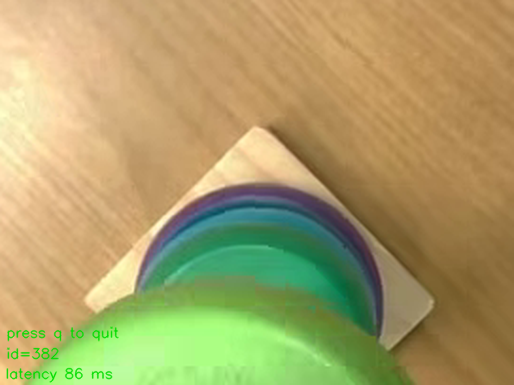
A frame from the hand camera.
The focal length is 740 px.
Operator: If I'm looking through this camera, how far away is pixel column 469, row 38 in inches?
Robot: It's 10.2 inches away.
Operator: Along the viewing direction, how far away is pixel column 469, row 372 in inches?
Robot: Pixel column 469, row 372 sits about 10.4 inches away.
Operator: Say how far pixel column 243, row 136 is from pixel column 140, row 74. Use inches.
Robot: Straight line: 1.8 inches.
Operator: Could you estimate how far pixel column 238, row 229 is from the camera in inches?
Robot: It's roughly 7.0 inches from the lens.
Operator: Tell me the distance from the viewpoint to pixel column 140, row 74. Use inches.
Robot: The camera is 10.2 inches from pixel column 140, row 74.
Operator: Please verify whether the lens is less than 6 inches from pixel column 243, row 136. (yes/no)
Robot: no
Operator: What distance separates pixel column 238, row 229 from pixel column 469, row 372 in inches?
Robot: Looks like 5.2 inches.
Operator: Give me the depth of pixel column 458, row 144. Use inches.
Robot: 10.2 inches from the camera.
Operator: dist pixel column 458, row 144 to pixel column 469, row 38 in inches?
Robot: About 1.4 inches, straight-line.
